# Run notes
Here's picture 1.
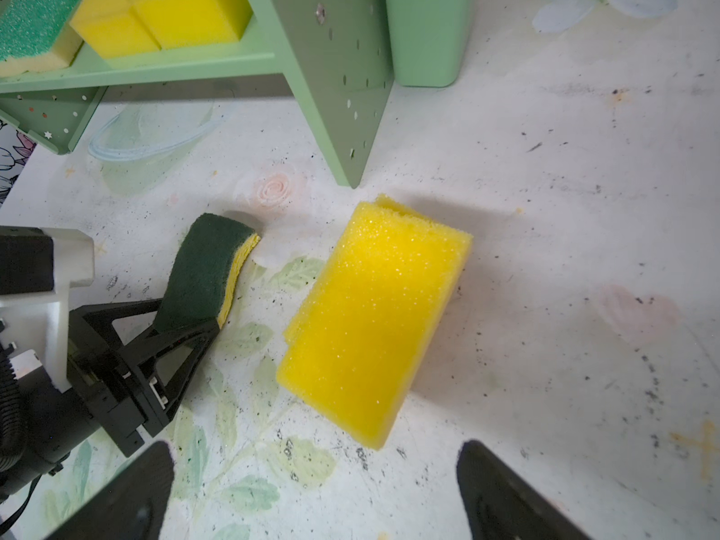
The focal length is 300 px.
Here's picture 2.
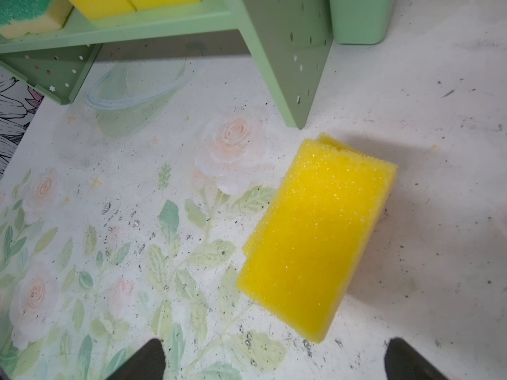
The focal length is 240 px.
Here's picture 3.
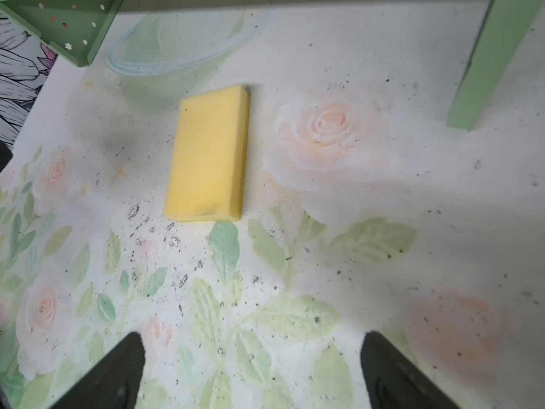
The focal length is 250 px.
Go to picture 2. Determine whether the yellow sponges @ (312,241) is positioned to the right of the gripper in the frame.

yes

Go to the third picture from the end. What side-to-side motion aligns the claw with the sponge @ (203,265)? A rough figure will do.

left: 4 inches

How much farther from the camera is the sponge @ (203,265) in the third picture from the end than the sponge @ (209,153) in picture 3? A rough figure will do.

2 inches

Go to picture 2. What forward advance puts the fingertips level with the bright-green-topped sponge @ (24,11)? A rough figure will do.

10 inches

